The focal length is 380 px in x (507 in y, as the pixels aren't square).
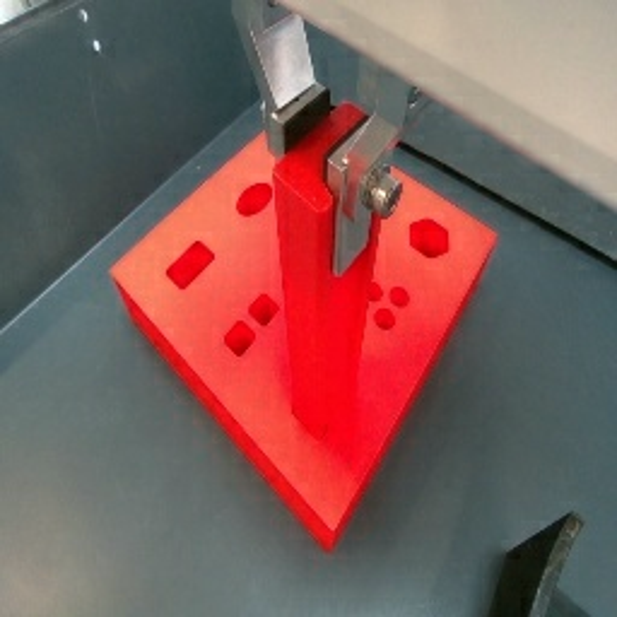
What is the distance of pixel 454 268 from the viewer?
29.6 cm

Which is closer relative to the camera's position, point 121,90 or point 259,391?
point 259,391

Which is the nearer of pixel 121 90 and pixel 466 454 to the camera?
pixel 466 454

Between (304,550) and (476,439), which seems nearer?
(304,550)

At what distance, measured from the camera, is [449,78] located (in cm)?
7.1

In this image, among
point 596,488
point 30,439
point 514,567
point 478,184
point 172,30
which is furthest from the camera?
point 478,184

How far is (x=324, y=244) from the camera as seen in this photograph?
0.436 ft

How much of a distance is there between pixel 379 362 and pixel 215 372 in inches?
4.41

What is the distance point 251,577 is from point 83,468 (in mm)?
140

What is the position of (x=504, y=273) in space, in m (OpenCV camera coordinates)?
(0.194, -0.025, 0.357)

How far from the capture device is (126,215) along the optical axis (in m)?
0.399

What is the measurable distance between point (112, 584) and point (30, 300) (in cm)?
21.9

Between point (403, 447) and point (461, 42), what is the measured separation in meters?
0.248

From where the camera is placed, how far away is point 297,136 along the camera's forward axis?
0.131m

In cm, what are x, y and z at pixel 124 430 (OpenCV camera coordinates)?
(-13.8, 7.1, 29.0)

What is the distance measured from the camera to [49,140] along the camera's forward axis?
1.070ft

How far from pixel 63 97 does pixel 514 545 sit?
1.452ft

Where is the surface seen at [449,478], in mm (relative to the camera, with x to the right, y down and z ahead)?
(107, 93, 271)

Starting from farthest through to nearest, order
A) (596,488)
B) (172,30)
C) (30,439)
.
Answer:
(172,30)
(30,439)
(596,488)

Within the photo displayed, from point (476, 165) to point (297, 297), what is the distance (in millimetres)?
331

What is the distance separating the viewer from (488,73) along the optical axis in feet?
0.215

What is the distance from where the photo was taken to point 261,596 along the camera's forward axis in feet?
0.782

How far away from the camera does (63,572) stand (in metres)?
0.246
